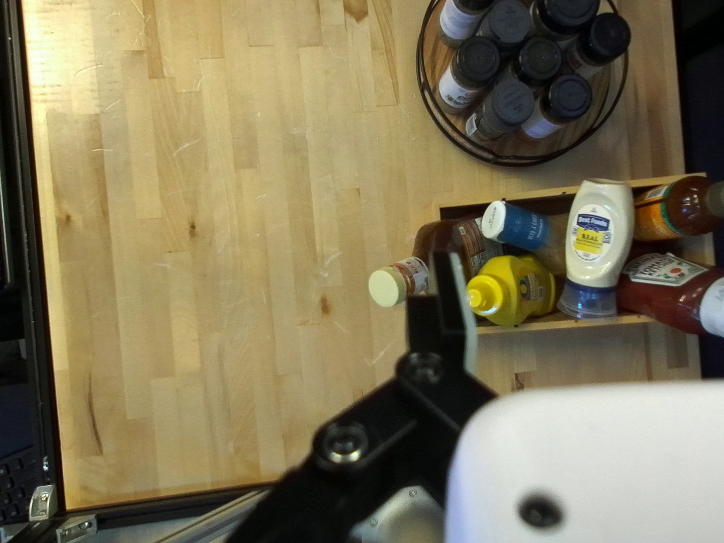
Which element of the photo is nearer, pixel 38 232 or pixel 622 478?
pixel 622 478

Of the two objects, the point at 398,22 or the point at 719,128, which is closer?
the point at 398,22

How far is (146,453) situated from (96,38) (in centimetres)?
47.1

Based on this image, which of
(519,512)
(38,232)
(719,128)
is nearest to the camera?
(519,512)

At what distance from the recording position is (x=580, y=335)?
2.085 ft

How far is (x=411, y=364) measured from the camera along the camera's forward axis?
117 mm

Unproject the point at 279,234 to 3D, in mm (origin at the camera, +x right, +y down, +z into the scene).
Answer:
(-95, -43, 619)

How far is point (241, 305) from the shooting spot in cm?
61.8

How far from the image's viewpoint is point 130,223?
2.005 feet

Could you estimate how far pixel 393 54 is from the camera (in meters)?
0.622

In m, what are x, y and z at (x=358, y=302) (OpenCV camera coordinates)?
(-0.003, 0.036, 0.625)

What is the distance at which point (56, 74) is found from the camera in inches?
23.79

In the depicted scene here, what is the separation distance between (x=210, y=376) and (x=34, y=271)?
22.4 centimetres

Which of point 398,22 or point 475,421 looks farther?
point 398,22

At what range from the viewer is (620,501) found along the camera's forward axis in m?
0.069

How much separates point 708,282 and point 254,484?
0.516 metres

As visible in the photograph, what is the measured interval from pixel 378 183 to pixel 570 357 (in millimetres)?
316

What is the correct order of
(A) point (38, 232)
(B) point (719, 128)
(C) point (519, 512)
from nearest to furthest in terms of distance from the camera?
(C) point (519, 512), (A) point (38, 232), (B) point (719, 128)

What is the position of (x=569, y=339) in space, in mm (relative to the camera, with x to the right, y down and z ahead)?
(255, 83, 635)

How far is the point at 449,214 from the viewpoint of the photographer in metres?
0.571

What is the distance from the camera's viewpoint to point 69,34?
0.604m

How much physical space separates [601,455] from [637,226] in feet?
1.689

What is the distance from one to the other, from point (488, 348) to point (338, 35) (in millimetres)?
412
